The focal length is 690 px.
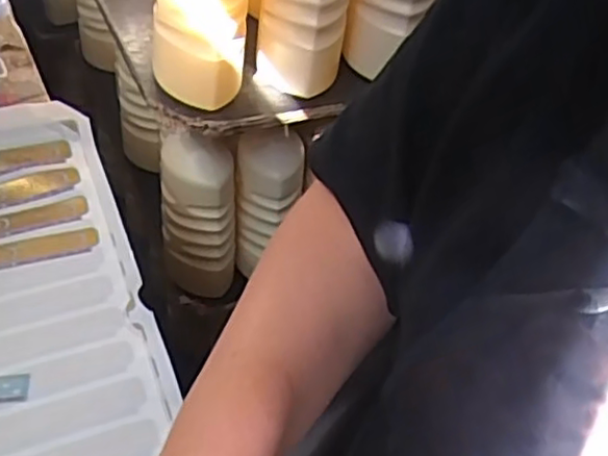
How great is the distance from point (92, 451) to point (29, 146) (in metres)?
0.27

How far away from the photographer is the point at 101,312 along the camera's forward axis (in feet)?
1.49

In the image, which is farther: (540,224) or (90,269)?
(90,269)

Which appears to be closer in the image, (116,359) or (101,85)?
(116,359)

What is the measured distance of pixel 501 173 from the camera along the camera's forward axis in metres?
0.26

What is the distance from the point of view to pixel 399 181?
1.073ft

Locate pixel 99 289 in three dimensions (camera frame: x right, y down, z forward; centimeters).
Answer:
(-13.9, 4.2, 46.9)

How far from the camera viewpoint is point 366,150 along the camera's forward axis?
0.37 m

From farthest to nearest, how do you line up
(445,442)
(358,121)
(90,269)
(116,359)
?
(90,269), (116,359), (358,121), (445,442)

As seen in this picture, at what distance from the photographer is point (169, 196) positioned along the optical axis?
2.321ft

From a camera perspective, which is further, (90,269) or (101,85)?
(101,85)

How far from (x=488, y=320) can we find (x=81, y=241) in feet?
1.08

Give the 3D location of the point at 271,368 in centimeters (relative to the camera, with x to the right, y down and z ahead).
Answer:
(-1.5, 6.2, 30.8)

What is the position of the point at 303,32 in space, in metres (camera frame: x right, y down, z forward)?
(0.000, -0.160, 0.566)

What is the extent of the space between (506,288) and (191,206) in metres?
0.48

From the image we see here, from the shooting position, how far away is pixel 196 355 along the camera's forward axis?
995 millimetres

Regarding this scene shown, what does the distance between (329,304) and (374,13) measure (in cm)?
33.9

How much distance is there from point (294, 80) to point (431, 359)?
14.50 inches

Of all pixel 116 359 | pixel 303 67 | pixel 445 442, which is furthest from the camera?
pixel 303 67

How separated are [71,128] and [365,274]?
310mm

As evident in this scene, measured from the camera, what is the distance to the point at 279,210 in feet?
2.36

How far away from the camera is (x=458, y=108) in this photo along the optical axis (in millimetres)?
277

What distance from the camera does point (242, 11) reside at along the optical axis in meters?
0.55
